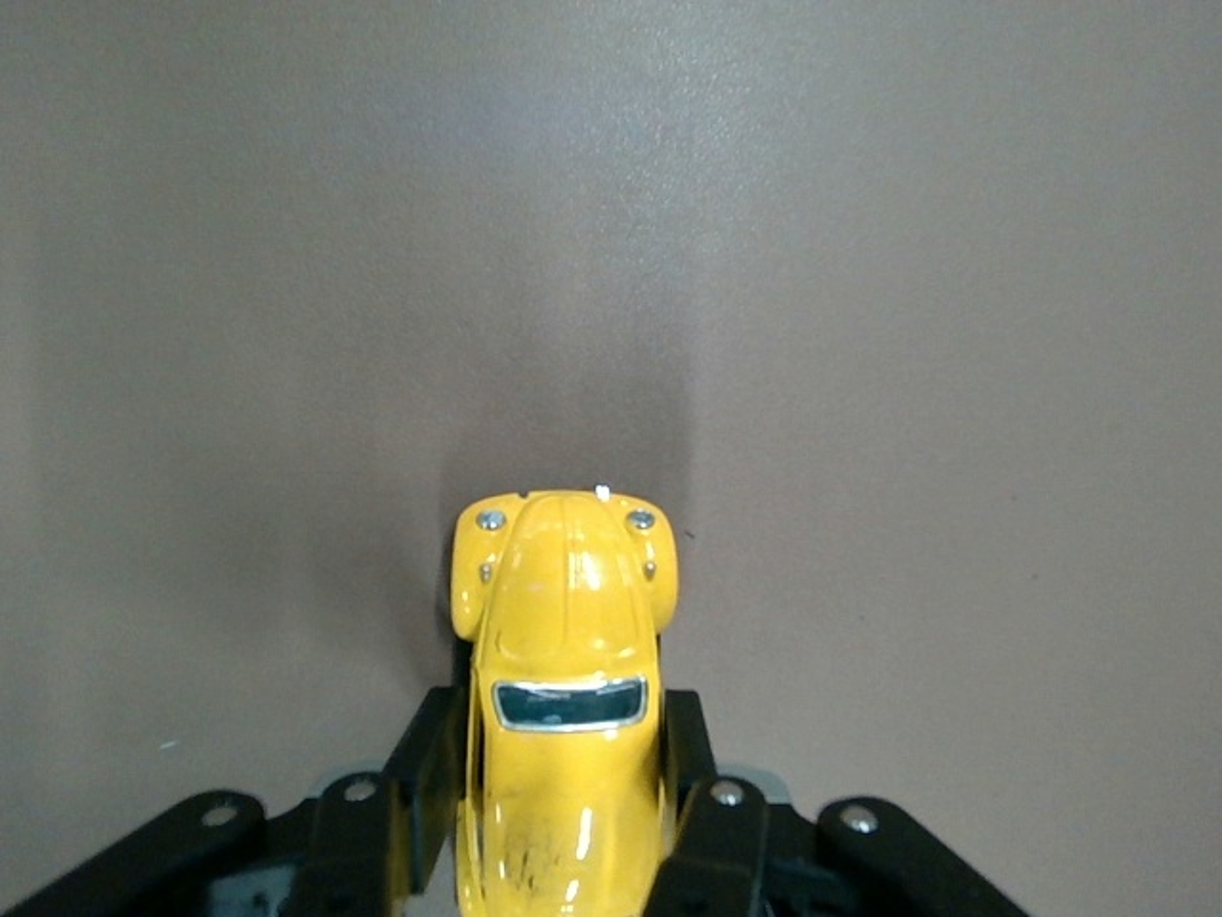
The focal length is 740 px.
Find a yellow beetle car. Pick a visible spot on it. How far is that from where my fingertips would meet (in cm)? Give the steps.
Where the fingertips would meet: pixel (567, 730), depth ≈ 16.4 cm
Yellow beetle car: pixel (566, 574), depth ≈ 14.2 cm
Forward = object depth − fingertip depth = 14.2 − 16.4 = -2.2 cm
Right of the fingertips ≈ 0.1 cm
Down from the fingertips ≈ -3.8 cm
Distance = √(forward² + right² + down²) = √((-2.2)² + 0.1² + (-3.8)²) = 4.4 cm
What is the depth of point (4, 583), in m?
0.151
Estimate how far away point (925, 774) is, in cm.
19.1
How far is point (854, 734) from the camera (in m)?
0.187
